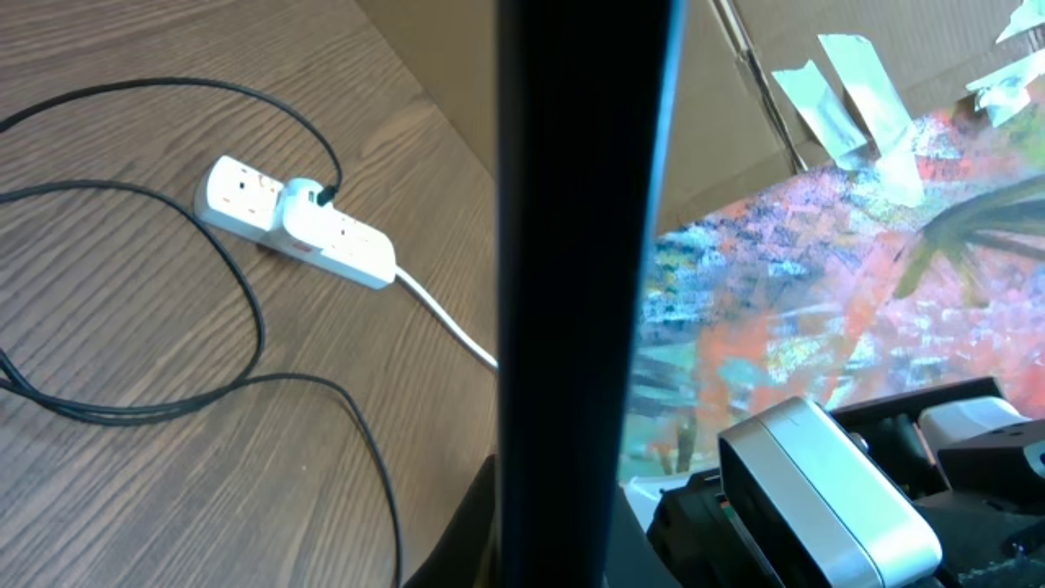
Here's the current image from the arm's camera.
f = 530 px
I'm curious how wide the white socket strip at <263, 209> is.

70 millimeters

